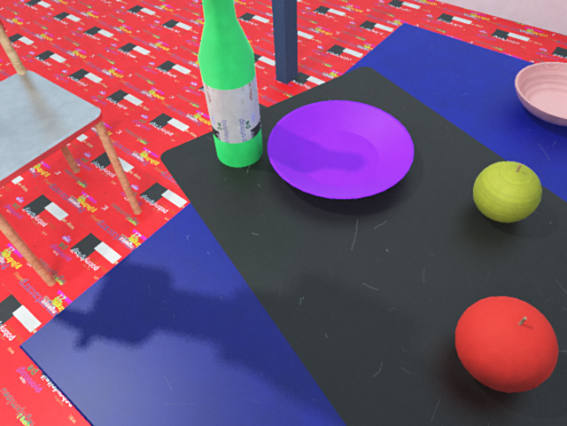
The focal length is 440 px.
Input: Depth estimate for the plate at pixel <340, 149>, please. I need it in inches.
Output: From the viewpoint of this photo, the plate at pixel <340, 149> is 22.5 in away.
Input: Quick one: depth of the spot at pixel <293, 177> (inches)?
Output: The spot at pixel <293, 177> sits 20.8 in from the camera.
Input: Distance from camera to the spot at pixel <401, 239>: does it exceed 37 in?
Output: no
